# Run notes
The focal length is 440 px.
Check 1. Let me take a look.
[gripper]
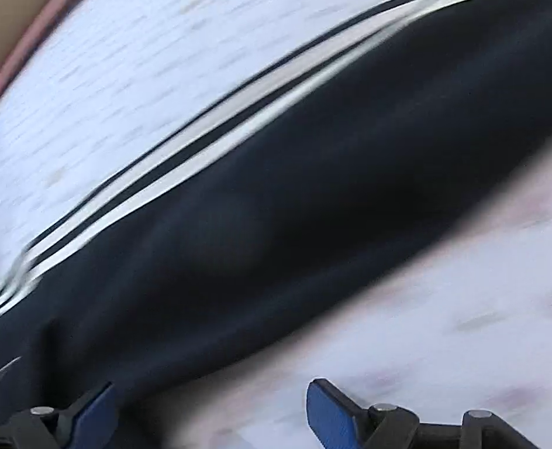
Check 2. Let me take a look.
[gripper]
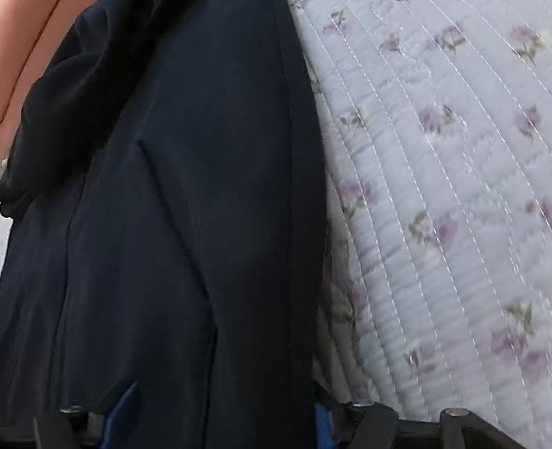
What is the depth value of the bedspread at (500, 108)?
5.4 inches
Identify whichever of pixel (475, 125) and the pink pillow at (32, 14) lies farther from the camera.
The pink pillow at (32, 14)
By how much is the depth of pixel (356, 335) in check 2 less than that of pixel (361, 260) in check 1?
1.2 inches
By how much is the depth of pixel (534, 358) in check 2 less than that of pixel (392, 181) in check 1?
2.9 inches
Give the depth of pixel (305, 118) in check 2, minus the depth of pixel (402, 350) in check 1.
1.4 inches
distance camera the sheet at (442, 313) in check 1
6.1 inches
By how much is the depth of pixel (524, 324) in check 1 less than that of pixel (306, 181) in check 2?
1.5 inches
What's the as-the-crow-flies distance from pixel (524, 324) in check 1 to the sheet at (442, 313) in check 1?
1.3 inches
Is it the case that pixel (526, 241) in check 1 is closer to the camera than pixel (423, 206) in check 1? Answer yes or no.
Yes
